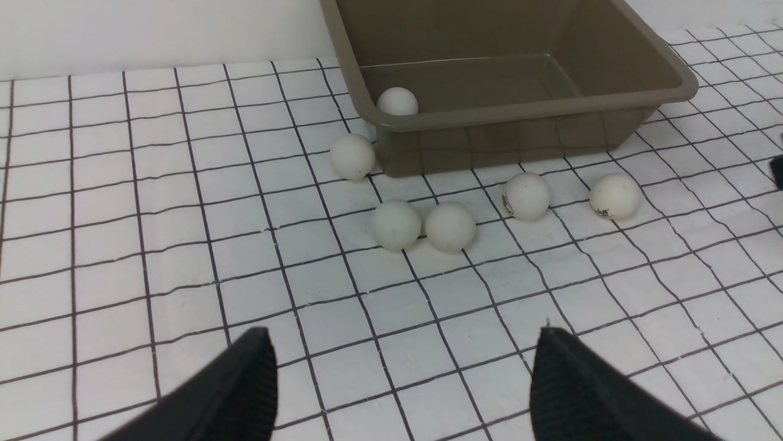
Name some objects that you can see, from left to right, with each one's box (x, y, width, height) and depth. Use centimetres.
brown storage bin: [321, 0, 377, 176], 61.1 cm
white ball: [330, 134, 46, 46], 46.8 cm
white ball: [371, 200, 50, 51], 42.5 cm
white ball: [377, 87, 41, 29], 51.2 cm
white ball: [425, 202, 52, 52], 43.0 cm
white ball: [502, 173, 49, 48], 45.8 cm
white ball: [590, 173, 52, 46], 48.2 cm

